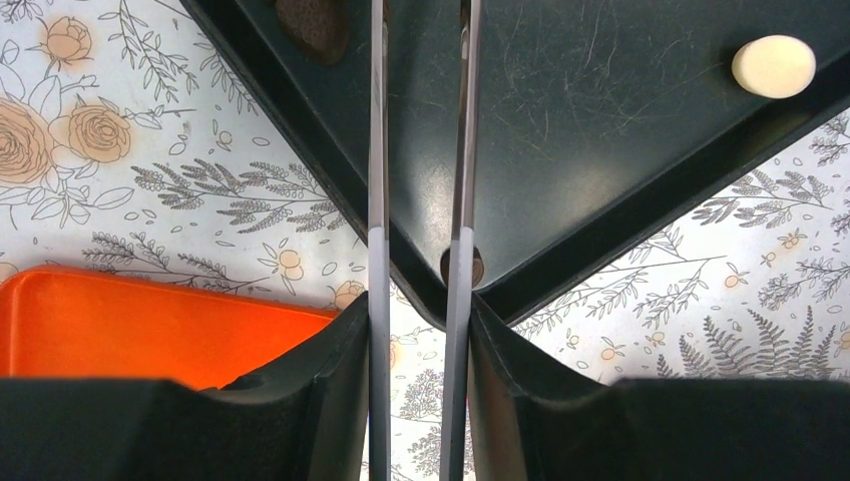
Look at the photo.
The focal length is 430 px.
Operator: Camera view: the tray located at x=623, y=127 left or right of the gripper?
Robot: Right.
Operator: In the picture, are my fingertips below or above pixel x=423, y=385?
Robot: Above.
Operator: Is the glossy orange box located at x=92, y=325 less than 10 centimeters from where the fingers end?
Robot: No.
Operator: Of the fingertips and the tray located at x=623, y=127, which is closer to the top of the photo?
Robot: The tray located at x=623, y=127.
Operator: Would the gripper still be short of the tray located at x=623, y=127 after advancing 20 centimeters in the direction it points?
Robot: No.
